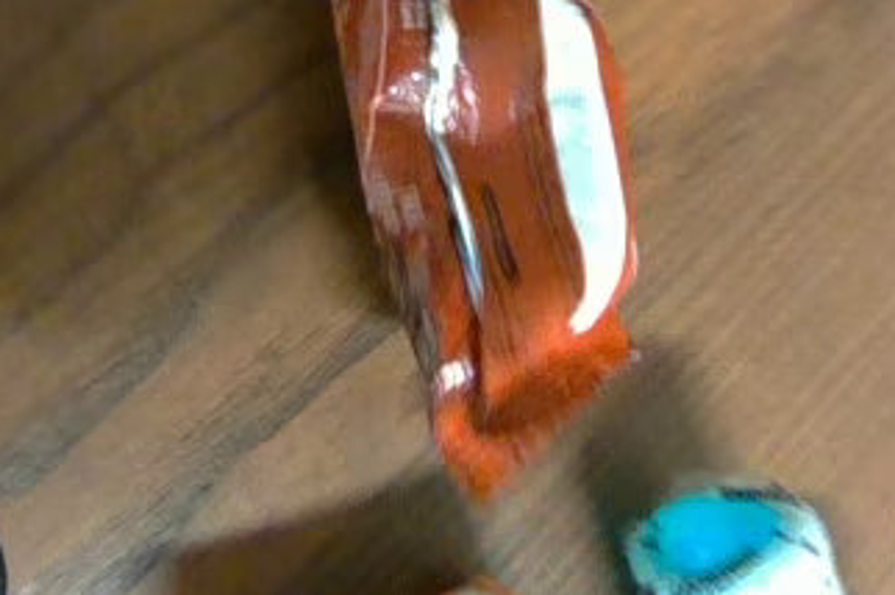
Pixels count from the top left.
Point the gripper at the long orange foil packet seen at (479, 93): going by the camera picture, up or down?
up
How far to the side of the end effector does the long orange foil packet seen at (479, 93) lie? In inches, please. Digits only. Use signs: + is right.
0.3
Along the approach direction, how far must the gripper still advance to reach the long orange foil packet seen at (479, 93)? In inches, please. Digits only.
1.8
